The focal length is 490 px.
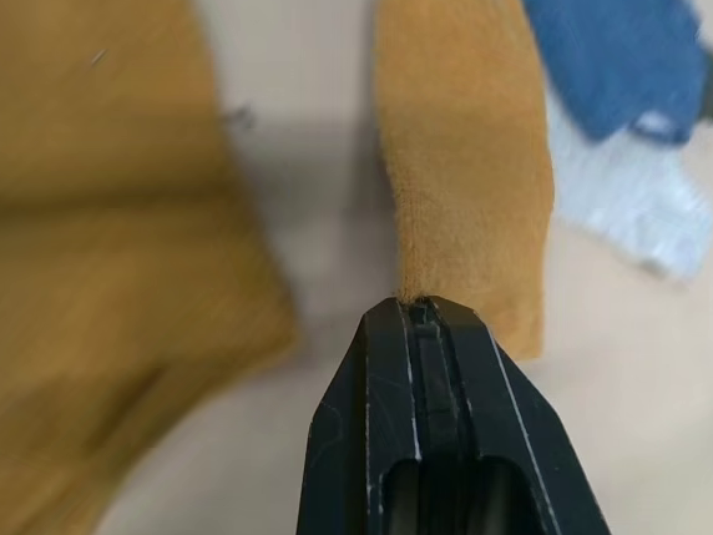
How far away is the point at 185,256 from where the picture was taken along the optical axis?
0.378 feet

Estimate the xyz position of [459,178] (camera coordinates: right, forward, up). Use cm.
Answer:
(2.7, 13.1, 2.4)

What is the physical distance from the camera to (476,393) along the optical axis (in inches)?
2.51

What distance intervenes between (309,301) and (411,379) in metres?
0.068

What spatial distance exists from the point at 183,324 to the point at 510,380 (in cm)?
7.5

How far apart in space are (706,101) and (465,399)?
286 millimetres

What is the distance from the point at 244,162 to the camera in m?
0.133

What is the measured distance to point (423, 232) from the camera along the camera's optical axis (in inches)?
4.36

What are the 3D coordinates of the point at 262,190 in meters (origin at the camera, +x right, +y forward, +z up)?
(-0.025, 0.134, 0.021)

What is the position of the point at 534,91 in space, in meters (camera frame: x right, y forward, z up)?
(0.059, 0.163, 0.059)

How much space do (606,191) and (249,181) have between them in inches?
6.25

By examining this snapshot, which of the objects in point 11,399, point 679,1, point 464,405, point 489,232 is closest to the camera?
point 464,405

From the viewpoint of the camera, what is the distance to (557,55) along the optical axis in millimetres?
202

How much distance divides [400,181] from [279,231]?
1.41 inches

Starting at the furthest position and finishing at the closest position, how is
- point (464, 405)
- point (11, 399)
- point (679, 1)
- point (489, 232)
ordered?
point (679, 1) > point (489, 232) > point (11, 399) > point (464, 405)

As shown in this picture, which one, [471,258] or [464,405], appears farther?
[471,258]

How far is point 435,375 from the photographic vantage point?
68 mm

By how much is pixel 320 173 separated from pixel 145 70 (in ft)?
0.171

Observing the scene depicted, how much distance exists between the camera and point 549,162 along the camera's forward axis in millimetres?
163

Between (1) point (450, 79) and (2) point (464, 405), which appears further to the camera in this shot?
(1) point (450, 79)

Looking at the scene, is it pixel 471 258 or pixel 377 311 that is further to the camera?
pixel 471 258

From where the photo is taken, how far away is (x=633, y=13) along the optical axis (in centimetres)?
22.4

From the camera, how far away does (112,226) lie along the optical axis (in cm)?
10.9
